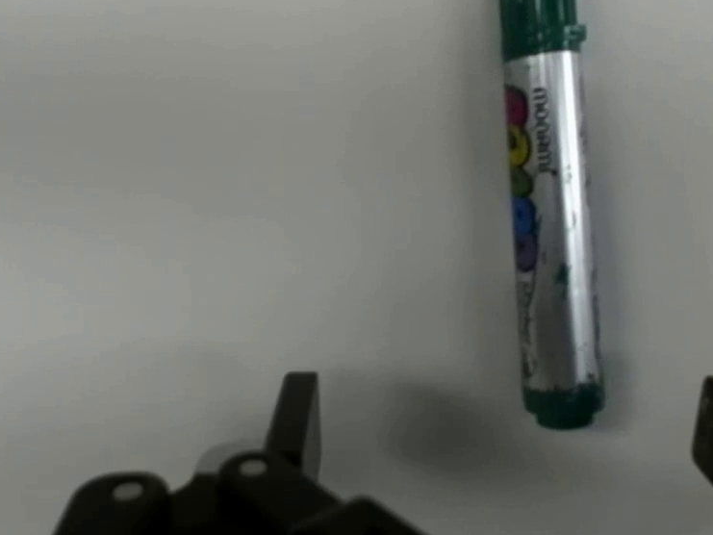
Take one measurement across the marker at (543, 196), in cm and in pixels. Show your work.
Real size ≈ 1.7 cm
Edge pixels: (512, 198), (587, 194)
Size in pixels = √((587 − 512)² + (198 − 194)²) = 75 px
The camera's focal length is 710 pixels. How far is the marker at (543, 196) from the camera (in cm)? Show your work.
Distance = focal length × real size ÷ size in pixels = 710 × 1.7 ÷ 75 = 16.1 cm
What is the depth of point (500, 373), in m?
0.185
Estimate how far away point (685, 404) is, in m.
0.182
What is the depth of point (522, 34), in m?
0.153
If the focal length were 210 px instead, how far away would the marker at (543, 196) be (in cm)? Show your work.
Distance = focal length × real size ÷ size in pixels = 210 × 1.7 ÷ 75 = 4.8 cm
